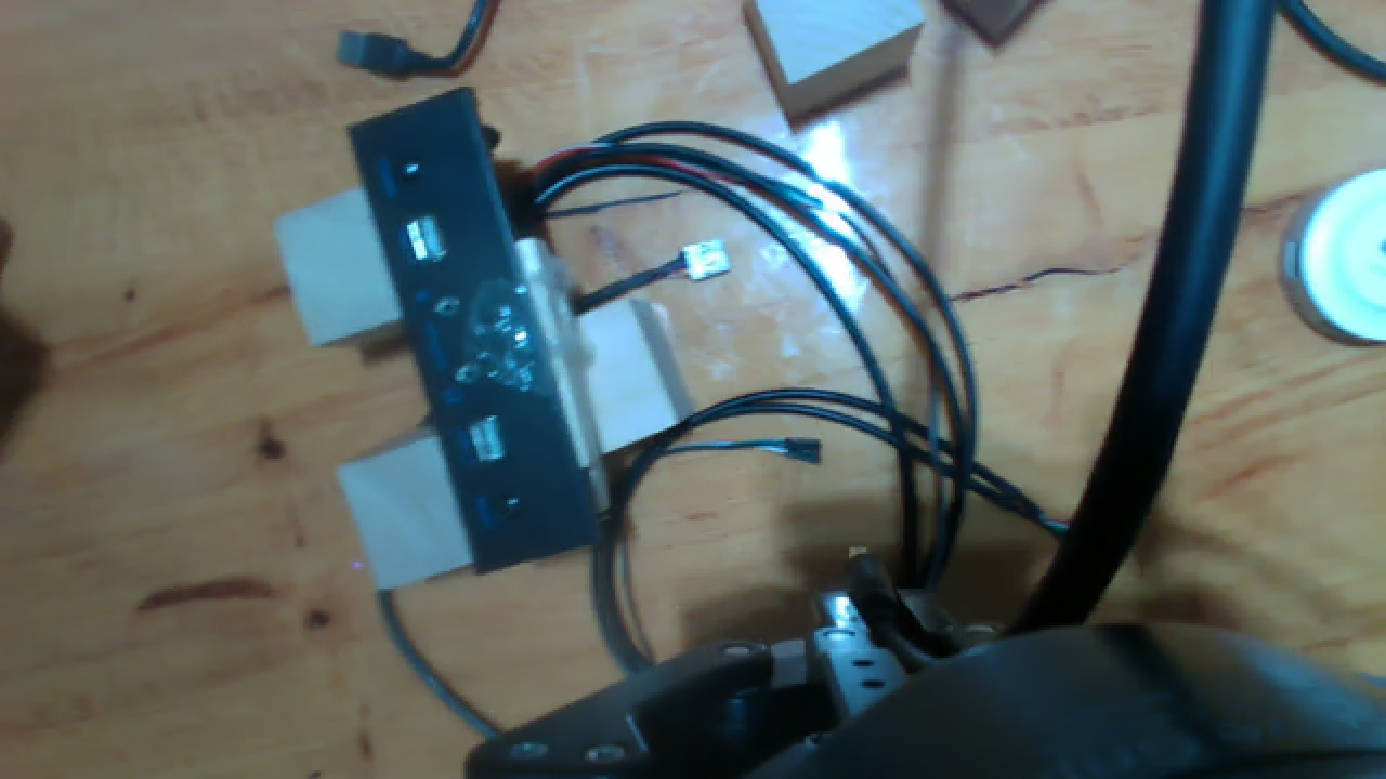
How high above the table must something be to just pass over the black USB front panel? 0.084 meters
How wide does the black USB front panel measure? 0.041 meters
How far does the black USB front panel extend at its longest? 0.148 meters
